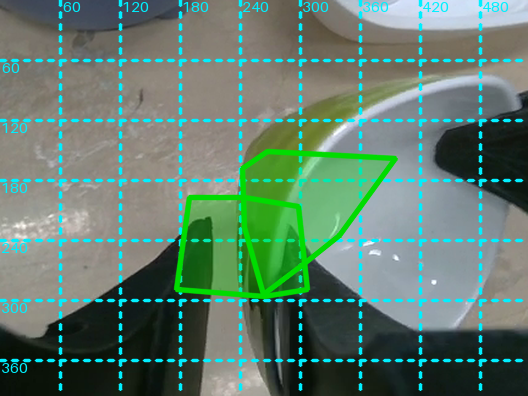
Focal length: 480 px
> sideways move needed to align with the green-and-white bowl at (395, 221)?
2.2 inches to the right
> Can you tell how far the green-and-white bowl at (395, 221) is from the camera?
about 7.1 inches
